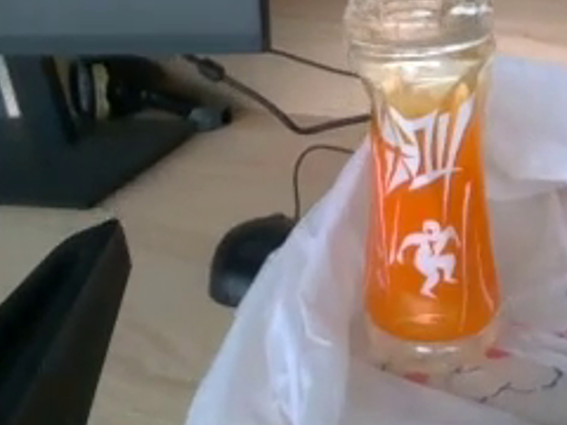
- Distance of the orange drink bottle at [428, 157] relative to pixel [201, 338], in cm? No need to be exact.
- 18 cm
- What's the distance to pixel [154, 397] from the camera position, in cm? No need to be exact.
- 39 cm
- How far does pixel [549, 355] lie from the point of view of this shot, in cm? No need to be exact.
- 37 cm
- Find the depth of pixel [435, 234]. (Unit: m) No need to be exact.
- 0.34 m
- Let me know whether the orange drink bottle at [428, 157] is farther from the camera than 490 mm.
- no
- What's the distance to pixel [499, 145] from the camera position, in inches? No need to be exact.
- 18 in
